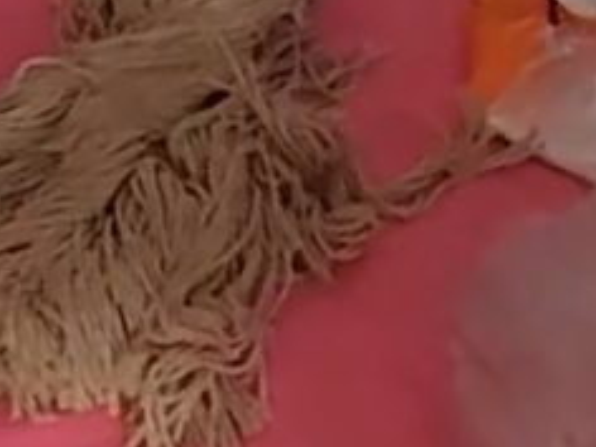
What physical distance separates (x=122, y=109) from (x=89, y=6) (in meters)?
0.119

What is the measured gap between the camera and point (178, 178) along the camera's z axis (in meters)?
0.487

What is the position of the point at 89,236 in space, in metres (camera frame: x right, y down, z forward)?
(-0.071, 0.005, 0.478)

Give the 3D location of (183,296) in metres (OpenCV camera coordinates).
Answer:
(-0.037, 0.024, 0.457)

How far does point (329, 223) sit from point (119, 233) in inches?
3.21

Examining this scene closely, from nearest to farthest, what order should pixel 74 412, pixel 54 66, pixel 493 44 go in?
pixel 74 412, pixel 54 66, pixel 493 44

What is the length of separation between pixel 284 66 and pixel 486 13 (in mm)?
96

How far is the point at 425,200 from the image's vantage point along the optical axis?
0.571m

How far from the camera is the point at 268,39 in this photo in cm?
58.5

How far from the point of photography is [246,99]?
548mm

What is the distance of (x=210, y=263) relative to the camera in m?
0.467

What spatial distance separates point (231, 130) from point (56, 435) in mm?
136

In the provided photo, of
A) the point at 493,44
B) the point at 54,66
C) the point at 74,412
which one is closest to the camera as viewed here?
the point at 74,412

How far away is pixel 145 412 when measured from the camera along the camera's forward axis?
45.0 centimetres

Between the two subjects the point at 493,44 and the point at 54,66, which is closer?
the point at 54,66

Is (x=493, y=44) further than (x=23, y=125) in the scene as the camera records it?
Yes

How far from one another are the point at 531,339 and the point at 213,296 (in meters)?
0.102

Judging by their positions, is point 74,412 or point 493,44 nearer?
point 74,412

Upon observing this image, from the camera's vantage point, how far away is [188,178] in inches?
19.21

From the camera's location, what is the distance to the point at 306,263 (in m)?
0.522

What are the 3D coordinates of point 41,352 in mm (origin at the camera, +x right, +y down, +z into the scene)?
(-83, 42, 455)

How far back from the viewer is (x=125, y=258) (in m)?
0.472

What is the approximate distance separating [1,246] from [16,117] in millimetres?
51
